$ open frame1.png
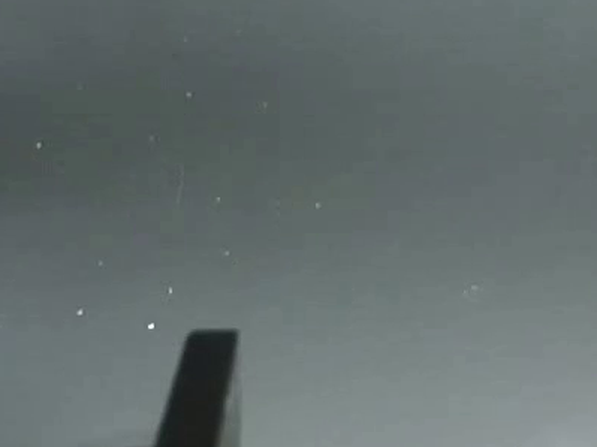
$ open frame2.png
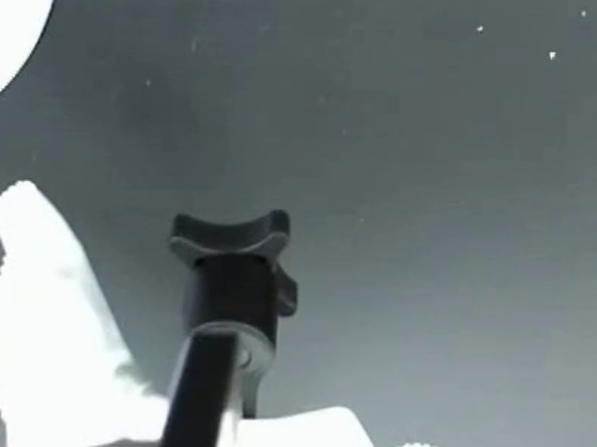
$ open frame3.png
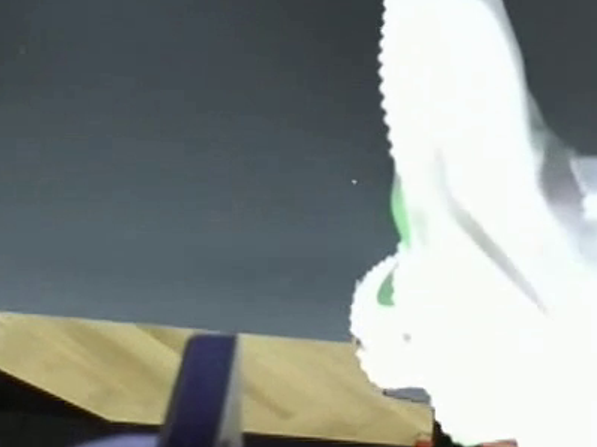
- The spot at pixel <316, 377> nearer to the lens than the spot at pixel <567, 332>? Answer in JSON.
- {"answer": false}
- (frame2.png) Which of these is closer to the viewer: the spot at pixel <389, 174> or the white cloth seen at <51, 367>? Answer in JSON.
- {"answer": "white cloth seen at <51, 367>"}
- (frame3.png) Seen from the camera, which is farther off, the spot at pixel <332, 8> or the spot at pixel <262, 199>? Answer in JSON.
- {"answer": "spot at pixel <262, 199>"}
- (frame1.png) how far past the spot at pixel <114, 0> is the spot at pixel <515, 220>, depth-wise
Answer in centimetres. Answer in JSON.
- {"answer_cm": 10.4}
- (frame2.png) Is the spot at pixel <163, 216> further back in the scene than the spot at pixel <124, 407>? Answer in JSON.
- {"answer": true}
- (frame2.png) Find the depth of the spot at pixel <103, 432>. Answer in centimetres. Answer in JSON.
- {"answer_cm": 30.8}
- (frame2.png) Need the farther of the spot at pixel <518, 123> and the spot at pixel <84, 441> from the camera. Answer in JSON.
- {"answer": "spot at pixel <518, 123>"}
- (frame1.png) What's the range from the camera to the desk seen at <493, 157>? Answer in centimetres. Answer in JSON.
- {"answer_cm": 54.5}
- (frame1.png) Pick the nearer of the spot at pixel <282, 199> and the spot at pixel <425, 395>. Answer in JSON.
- {"answer": "spot at pixel <282, 199>"}
